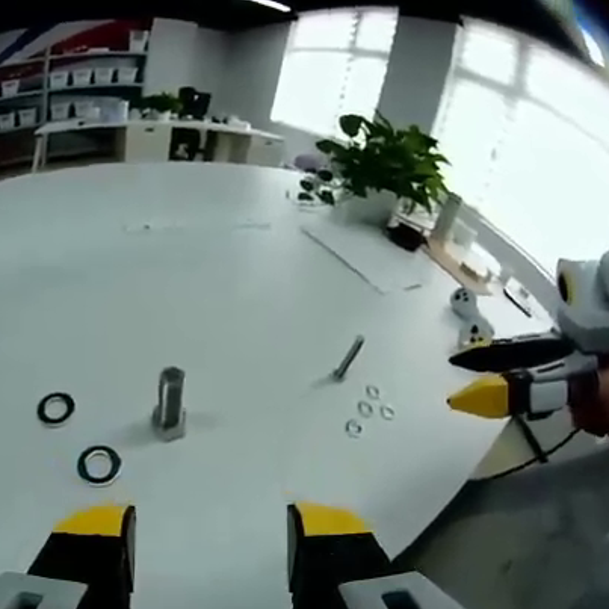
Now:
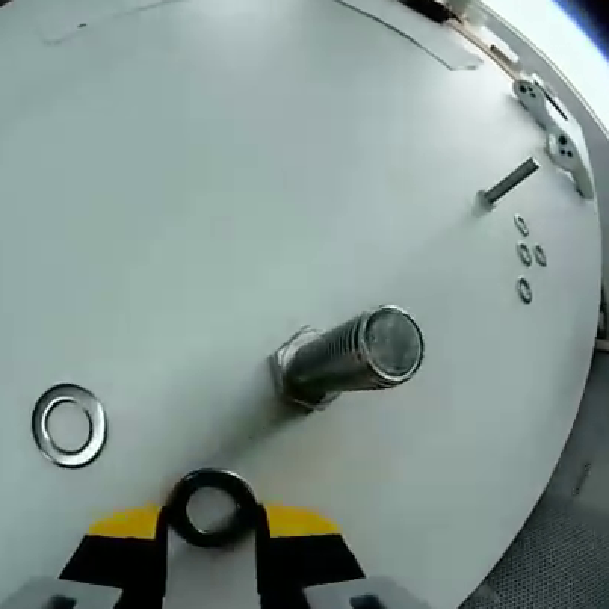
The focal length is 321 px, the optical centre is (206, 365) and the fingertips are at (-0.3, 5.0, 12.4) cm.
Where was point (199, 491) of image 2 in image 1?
[96, 452]
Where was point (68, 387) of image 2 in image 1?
[64, 395]
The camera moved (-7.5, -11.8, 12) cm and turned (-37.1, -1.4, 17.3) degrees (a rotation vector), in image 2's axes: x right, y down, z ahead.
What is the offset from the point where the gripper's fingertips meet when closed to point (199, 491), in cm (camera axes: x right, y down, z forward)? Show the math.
Match in image 1: (96, 452)
Lens distortion: small
Corrected for the turn = (96, 452) rotated by (37.1, 1.4, -17.3) degrees = (103, 268)
Parallax in y = 268 − 491 = -223 px
Pixels from centre = 268 − 365 = -97 px
Depth = (focal length × move down − pixels from centre × move ahead) / parallax = (321 × (-11.8) − (-97) × 12) / (-223) = (-3787.8 − (-1164)) / (-223) = -2623.8 / (-223) = 11.8 cm
Right of the camera ≈ -0.3 cm
Down from the camera ≈ 4.9 cm
Offset = (right, down, depth) − fingertips = (-0.3, 4.9, 11.8) − (-0.3, 5.0, 12.4) = (0.0, -0.1, -0.6) cm
Between the fingers? yes
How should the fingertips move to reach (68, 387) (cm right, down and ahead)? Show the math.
Match in image 1: (64, 395)
Lens distortion: small
Corrected for the turn = (64, 395) rotated by (37.1, 1.4, -17.3) degrees = (40, 220)
Parallax in y = 220 − 387 = -167 px
Pixels from centre = 220 − 365 = -145 px
Depth = (focal length × move down − pixels from centre × move ahead) / parallax = (321 × (-11.8) − (-145) × 12) / (-167) = (-3787.8 − (-1740)) / (-167) = -2047.8 / (-167) = 12.3 cm
Right of the camera ≈ -5.6 cm
Down from the camera ≈ 0.9 cm
Offset = (right, down, depth) − fingertips = (-5.6, 0.9, 12.3) − (-0.3, 5.0, 12.4) = (-5.3, -4.1, -0.1) cm
Between the fingers? no
